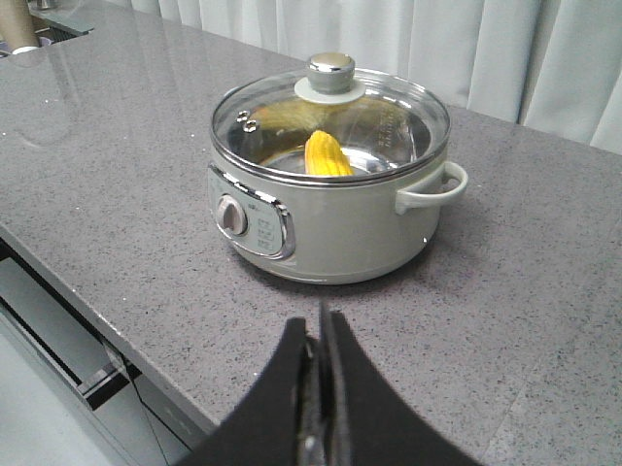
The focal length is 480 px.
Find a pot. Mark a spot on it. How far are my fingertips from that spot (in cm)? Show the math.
Where the fingertips would meet: at (320, 352), depth ≈ 11.7 cm
Pot: at (312, 228), depth ≈ 41.4 cm
Ahead = object depth − fingertip depth = 41.4 − 11.7 = 29.7 cm
Right of the fingertips ≈ 0.1 cm
Down from the fingertips ≈ -2.6 cm
Distance = √(ahead² + right² + down²) = √(29.7² + 0.1² + (-2.6)²) = 29.8 cm
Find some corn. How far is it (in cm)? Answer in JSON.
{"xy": [325, 159], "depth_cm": 50.4}
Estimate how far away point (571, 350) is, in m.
0.420
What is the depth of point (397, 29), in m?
0.806
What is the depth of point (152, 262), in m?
0.518
